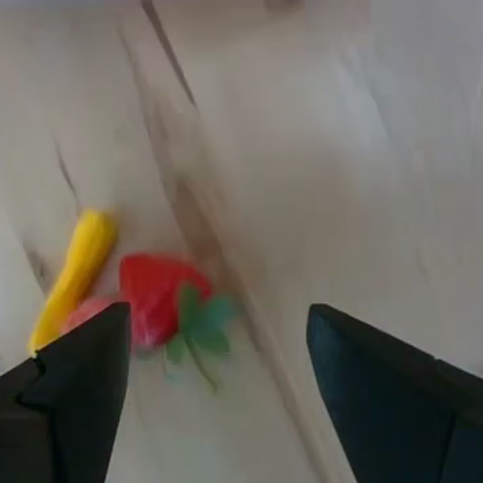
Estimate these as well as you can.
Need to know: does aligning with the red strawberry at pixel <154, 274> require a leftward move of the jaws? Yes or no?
Yes
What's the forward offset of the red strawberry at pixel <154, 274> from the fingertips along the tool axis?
1.7 in
